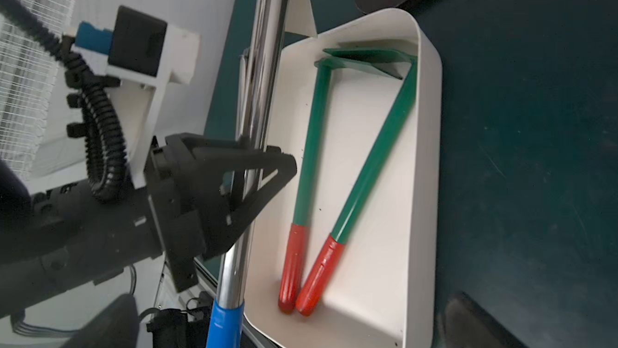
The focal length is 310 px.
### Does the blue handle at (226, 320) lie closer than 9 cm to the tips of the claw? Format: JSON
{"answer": false}

